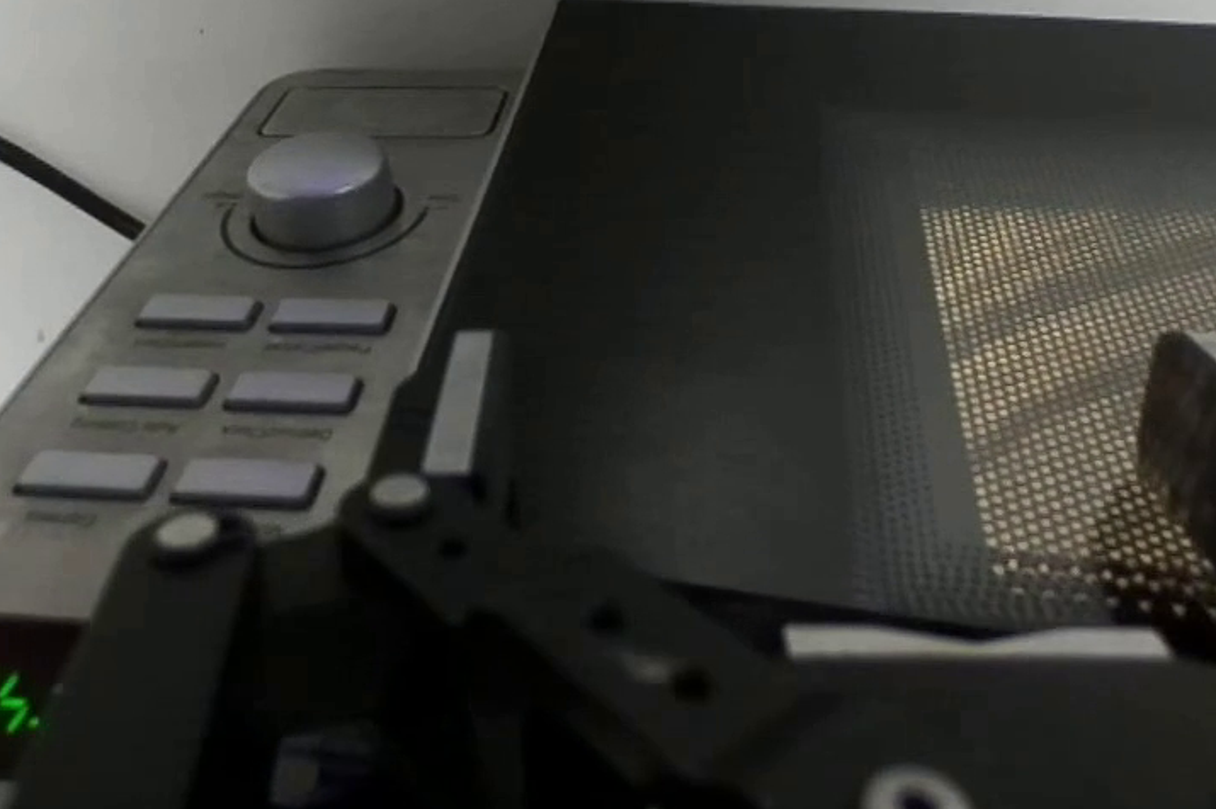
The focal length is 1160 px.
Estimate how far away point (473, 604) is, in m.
0.095
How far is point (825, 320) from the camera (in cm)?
19.7
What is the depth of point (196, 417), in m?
0.202
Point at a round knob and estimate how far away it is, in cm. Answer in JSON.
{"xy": [315, 177], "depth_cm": 24.7}
